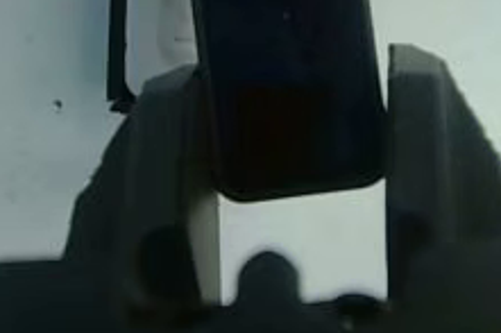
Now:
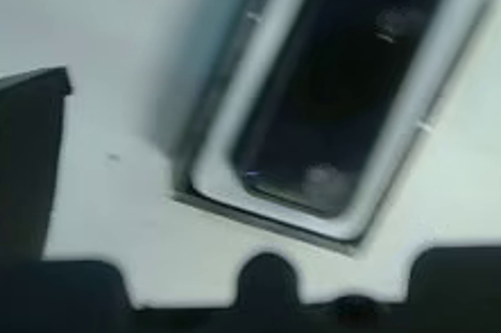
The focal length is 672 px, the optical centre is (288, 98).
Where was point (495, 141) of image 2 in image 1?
out of view
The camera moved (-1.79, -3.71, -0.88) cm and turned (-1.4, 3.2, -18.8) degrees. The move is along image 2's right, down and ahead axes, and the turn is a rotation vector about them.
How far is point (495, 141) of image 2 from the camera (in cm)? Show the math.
In image 1: out of view, so can't triangulate
Estimated depth ≈ 18.6 cm
